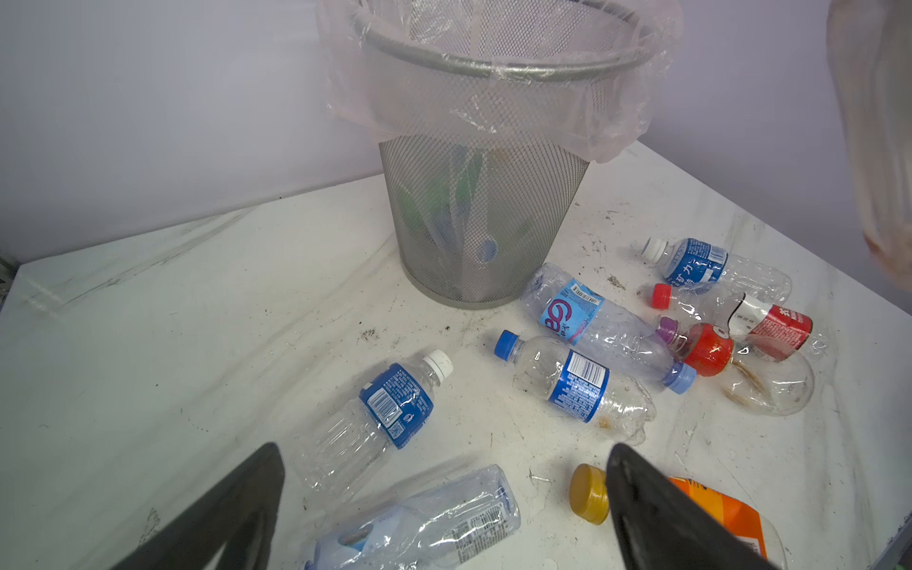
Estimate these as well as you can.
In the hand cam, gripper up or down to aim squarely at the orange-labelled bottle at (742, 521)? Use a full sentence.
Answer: Aiming the end effector at the orange-labelled bottle at (742, 521) requires, in the camera image, a move down.
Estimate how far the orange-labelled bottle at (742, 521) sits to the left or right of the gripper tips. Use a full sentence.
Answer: The off-center distance of the orange-labelled bottle at (742, 521) from the gripper centerline is 24.6 cm to the right.
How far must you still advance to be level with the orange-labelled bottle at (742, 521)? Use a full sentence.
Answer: Measured along the approach axis, the fingertips are short of the orange-labelled bottle at (742, 521) by 8.9 cm.
